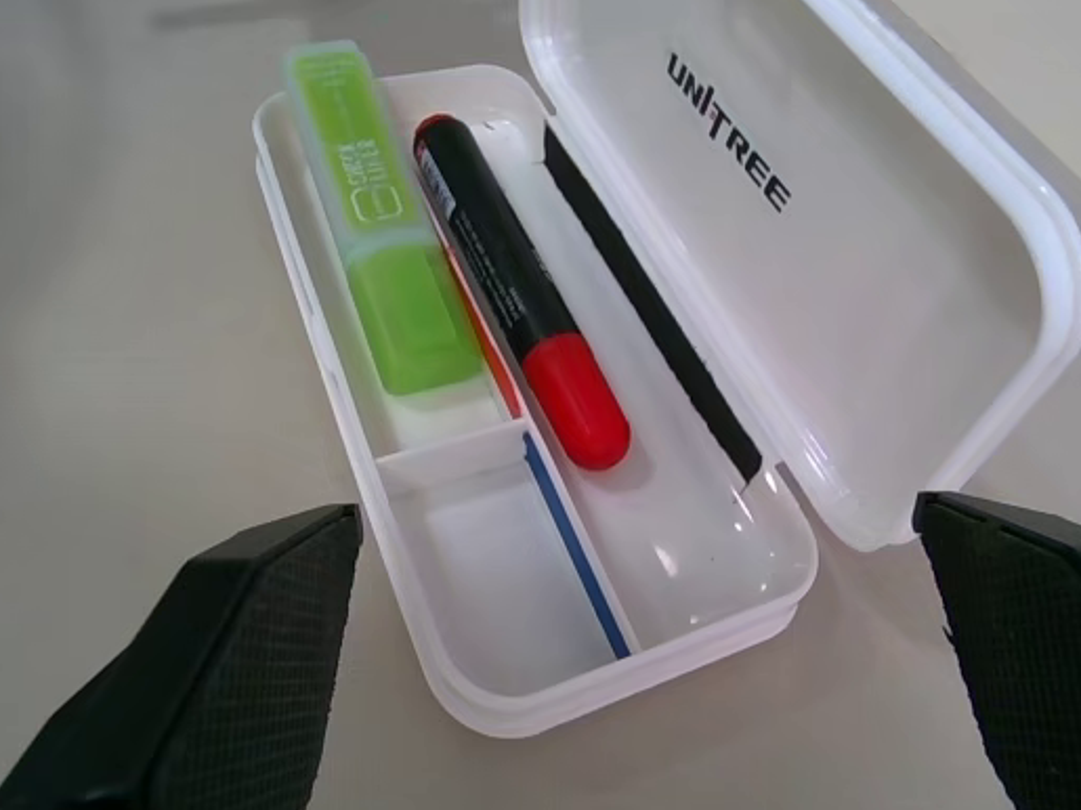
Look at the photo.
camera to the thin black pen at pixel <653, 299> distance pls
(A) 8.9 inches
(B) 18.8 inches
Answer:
(A) 8.9 inches
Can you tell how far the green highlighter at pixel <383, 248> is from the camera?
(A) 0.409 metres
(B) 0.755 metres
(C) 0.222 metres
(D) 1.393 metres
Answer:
(C) 0.222 metres
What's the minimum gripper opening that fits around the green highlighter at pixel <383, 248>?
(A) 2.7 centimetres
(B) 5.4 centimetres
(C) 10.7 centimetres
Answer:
(A) 2.7 centimetres
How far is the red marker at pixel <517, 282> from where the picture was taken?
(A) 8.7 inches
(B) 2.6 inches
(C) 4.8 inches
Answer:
(A) 8.7 inches
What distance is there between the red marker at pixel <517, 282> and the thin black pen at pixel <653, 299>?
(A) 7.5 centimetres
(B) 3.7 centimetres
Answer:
(B) 3.7 centimetres
